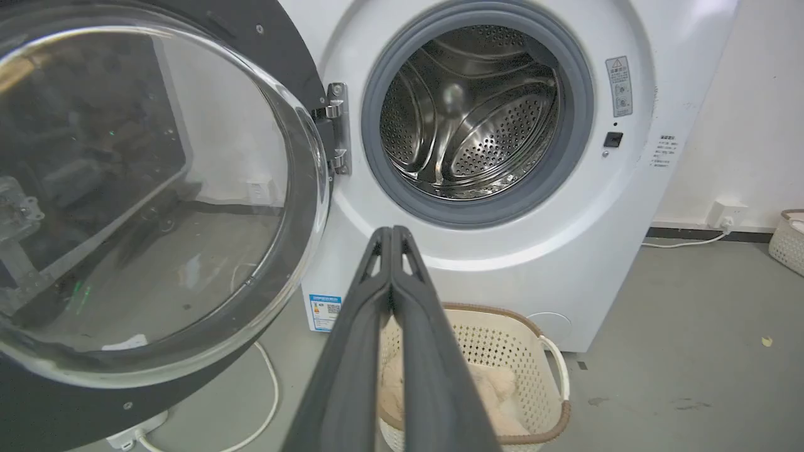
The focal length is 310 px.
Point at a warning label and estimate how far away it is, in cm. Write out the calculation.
Position in the image: (618, 63)
Opposite edges: (616, 57), (624, 115)
Span in the image = √((624 − 616)² + (115 − 57)²) = 59 px
Actual span ≈ 7.8 cm
Depth = focal length × actual span / span in the image = 310 × 7.8 / 59 = 41.0 cm
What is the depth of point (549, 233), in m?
0.524
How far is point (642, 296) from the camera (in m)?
0.831
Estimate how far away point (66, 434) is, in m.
0.241
